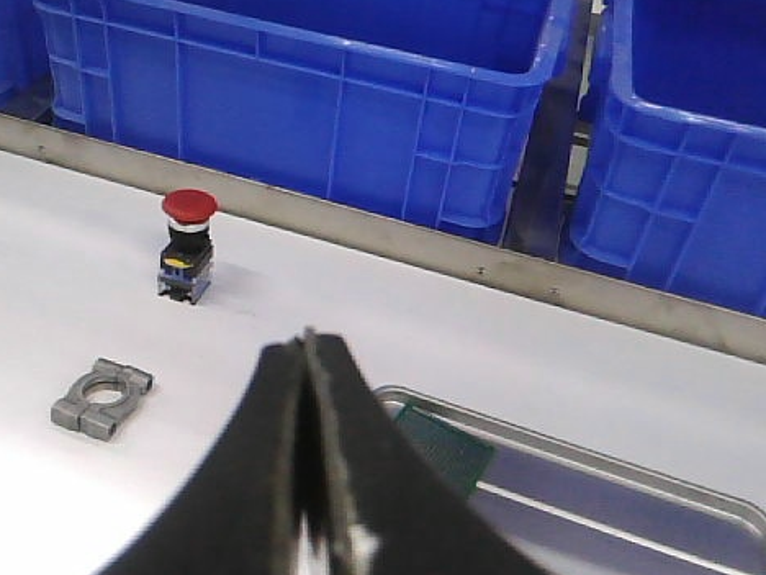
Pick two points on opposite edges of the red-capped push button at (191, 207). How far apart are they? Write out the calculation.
True size ≈ 3.8 cm
Opposite edges: (162, 207), (218, 207)
Size in pixels = 218 − 162 = 56 px
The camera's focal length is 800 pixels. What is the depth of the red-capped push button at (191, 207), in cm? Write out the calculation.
Distance from the camera = focal length × true size / size in pixels = 800 × 3.8 / 56 = 54.3 cm
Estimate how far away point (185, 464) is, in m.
0.458
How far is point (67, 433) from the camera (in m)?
0.468
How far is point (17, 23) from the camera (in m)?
0.753
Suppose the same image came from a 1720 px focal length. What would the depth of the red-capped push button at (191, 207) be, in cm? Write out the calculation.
Distance from the camera = focal length × true size / size in pixels = 1720 × 3.8 / 56 = 116.7 cm
